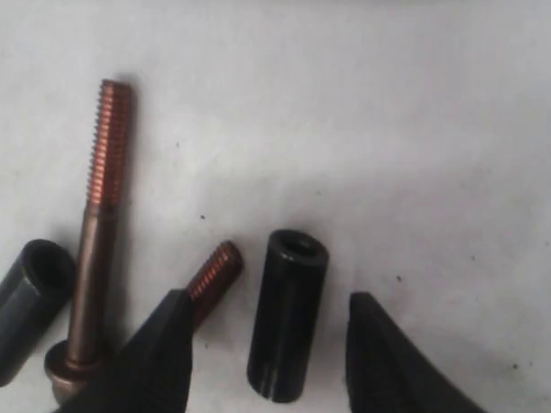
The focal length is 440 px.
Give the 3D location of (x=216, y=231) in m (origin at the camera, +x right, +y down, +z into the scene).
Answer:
(-0.016, 0.007, 0.123)

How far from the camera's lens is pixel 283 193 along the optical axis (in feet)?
0.388

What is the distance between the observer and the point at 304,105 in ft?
0.364

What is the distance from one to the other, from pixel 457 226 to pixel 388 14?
0.190ft

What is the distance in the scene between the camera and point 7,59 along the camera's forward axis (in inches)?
4.35

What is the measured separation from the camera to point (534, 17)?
0.338ft

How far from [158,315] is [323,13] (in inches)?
3.18

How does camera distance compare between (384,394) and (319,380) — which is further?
(319,380)

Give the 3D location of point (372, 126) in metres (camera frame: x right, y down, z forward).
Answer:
(0.025, -0.020, 0.112)

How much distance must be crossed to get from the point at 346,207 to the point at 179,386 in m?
0.062

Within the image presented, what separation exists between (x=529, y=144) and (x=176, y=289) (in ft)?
0.336

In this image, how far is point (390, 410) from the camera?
0.095 meters

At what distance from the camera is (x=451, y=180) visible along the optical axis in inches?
4.57

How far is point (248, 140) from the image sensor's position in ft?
0.374

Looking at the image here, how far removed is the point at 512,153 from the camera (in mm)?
113

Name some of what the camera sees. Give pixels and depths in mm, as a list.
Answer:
- long bolt (96,226): 116 mm
